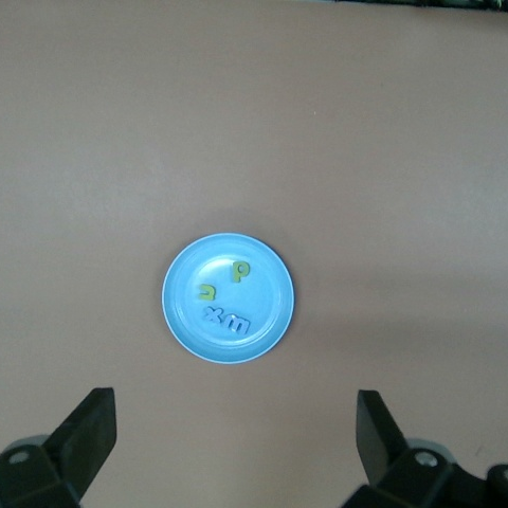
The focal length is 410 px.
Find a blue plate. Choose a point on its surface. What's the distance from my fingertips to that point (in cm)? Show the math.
Where the fingertips would meet: at (235, 413), depth ≈ 16.4 cm
Blue plate: at (229, 288), depth ≈ 64.0 cm
Ahead = object depth - fingertip depth = 64.0 - 16.4 = 47.6 cm
Right of the fingertips ≈ -4.0 cm
Down from the fingertips ≈ -1.6 cm
Total distance = sqrt(ahead^2 + right^2 + down^2) = sqrt(47.6^2 + (-4.0)^2 + (-1.6)^2) = 47.8 cm
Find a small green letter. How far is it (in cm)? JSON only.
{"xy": [240, 267], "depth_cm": 63.6}
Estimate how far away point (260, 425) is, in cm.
66.0
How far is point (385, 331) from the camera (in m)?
0.648
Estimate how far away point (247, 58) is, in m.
0.623
